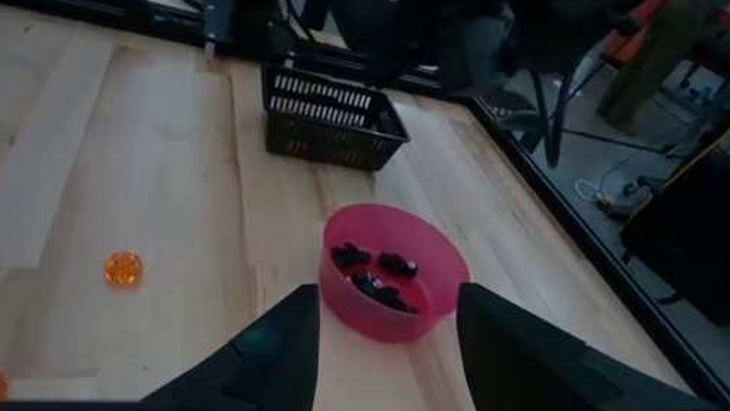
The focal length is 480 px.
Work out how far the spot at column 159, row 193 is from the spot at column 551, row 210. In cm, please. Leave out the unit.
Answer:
46.4
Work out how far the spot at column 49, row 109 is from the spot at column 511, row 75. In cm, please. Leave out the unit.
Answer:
40.7
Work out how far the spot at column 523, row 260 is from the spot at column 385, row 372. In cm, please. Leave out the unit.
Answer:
23.8
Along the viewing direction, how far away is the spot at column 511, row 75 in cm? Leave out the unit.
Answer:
37.9
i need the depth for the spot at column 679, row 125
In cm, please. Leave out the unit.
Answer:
373.3
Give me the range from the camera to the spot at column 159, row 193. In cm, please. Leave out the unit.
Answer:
39.4
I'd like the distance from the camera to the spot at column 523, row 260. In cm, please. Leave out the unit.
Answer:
50.8
